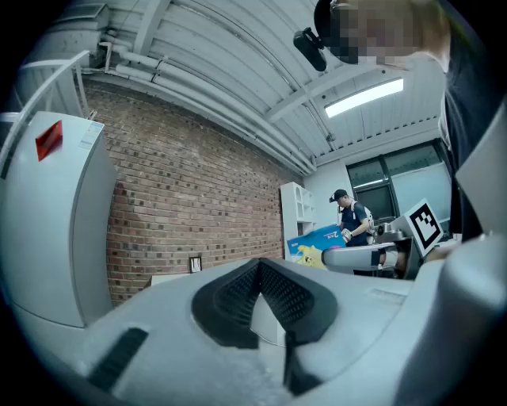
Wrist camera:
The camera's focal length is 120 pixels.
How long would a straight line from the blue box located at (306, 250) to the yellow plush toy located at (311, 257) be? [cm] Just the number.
1.4
